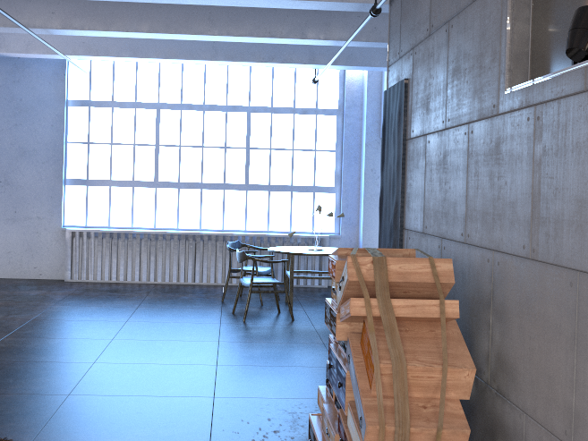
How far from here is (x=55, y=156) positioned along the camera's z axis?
1300 centimetres

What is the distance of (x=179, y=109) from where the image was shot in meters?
13.2

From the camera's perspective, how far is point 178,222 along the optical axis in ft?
43.7

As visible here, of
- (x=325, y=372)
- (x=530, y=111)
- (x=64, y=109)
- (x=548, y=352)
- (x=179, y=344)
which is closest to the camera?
(x=548, y=352)

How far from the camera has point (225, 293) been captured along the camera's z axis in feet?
36.8

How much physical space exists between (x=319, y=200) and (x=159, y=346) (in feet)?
19.8

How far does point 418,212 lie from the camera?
18.9 ft

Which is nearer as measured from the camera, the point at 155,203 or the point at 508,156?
the point at 508,156

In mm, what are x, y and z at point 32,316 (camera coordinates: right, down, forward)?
(-3132, 1147, 9460)

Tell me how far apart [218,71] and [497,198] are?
9.78 meters

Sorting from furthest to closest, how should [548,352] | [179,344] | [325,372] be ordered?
[179,344] > [325,372] > [548,352]

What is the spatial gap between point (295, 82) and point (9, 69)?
4750mm

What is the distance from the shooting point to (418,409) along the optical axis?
3632 millimetres

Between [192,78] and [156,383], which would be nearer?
[156,383]

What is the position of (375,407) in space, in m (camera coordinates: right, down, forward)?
(0.37, 0.84, 3.61)

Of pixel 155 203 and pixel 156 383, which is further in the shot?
pixel 155 203

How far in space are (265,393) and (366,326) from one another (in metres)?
2.62

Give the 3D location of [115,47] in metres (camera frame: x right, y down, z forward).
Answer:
(-2.60, -2.52, 11.44)

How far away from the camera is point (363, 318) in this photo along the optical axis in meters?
3.82

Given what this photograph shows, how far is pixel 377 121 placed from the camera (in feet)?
42.6

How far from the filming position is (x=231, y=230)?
13.4 meters

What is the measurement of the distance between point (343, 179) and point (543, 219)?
392 inches

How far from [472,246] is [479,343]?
0.54 m
